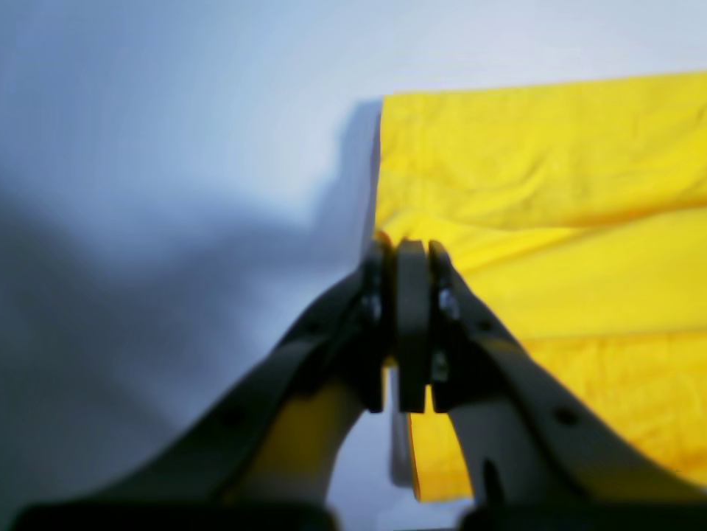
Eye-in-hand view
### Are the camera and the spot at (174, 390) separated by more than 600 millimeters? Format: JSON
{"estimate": false}

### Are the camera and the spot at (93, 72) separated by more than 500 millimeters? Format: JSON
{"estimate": false}

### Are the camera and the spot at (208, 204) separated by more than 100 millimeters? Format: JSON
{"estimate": true}

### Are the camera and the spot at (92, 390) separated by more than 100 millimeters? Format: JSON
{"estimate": true}

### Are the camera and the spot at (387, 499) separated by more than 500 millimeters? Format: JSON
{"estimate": false}

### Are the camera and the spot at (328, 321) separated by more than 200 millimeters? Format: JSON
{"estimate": false}

